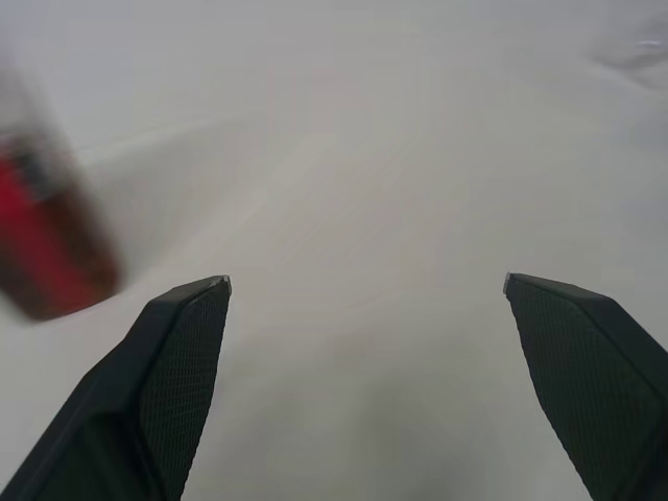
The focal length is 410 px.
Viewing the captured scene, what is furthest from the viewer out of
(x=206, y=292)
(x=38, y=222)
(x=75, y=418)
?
(x=38, y=222)

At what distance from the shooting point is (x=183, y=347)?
0.236 ft

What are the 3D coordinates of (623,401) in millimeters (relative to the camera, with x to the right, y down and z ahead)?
(44, 23, 62)

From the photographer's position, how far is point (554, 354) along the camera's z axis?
0.081 m

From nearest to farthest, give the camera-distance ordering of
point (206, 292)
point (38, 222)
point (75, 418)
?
1. point (75, 418)
2. point (206, 292)
3. point (38, 222)

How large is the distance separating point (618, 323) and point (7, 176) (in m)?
0.156

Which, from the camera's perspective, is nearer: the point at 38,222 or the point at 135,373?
the point at 135,373

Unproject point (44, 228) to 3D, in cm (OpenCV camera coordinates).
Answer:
(-9.6, -0.8, 13.3)

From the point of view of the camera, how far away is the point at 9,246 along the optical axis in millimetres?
128

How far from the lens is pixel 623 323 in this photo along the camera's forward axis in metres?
0.070

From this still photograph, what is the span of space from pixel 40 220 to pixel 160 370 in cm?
10.1

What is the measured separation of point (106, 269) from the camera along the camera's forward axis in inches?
6.60

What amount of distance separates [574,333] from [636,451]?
0.068ft

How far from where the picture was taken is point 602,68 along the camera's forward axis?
1.118 feet

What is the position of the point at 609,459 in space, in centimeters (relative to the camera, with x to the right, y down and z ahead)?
(4.4, 3.3, 6.5)

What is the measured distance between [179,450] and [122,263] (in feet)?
0.439

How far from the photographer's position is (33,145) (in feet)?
0.428

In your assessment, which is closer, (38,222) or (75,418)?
(75,418)

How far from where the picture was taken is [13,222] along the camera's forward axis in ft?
0.408

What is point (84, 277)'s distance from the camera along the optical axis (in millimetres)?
156

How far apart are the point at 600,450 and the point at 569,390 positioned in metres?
0.011

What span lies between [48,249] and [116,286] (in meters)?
0.038
